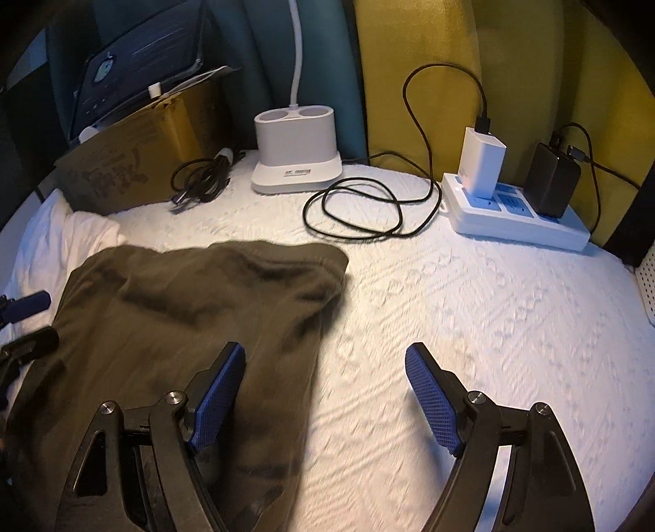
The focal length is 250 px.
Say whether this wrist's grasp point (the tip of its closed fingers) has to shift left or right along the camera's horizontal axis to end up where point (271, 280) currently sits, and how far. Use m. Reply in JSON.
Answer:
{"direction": "left", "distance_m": 0.033}

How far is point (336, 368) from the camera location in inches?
5.07

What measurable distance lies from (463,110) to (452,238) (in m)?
0.123

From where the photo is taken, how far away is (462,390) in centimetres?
7.6

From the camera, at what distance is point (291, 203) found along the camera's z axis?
8.87 inches

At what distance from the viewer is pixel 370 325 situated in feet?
0.472

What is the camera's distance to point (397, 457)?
0.315 feet

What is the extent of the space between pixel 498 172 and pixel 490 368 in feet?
0.506

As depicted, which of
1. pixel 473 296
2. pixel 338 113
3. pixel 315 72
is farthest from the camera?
pixel 338 113

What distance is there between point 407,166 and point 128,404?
33.0cm

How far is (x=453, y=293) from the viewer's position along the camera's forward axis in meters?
0.153

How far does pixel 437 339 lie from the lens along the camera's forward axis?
0.134 m

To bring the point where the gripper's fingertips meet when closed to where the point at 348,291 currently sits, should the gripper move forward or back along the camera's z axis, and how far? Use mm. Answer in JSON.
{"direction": "forward", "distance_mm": 30}

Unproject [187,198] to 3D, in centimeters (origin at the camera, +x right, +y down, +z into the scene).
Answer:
(-15.9, -9.4, 24.9)

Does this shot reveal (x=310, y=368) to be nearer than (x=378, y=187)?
Yes

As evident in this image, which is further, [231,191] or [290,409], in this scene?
[231,191]

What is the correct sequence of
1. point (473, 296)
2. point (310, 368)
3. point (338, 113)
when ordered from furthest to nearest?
1. point (338, 113)
2. point (473, 296)
3. point (310, 368)

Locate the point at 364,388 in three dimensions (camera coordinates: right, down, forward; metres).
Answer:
(0.020, 0.057, 0.121)

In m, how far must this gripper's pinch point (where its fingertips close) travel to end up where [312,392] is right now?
0.025

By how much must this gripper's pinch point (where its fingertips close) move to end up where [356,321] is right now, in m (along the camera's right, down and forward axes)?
(0.017, -0.012, 0.017)

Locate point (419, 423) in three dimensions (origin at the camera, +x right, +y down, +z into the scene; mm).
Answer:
(48, 73, 106)

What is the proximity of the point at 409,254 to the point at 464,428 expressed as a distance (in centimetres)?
13.5

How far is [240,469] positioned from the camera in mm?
87

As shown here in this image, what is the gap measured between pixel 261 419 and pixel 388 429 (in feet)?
0.201

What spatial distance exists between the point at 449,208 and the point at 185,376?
23.8 cm

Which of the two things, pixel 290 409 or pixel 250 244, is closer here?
pixel 290 409

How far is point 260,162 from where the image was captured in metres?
0.264
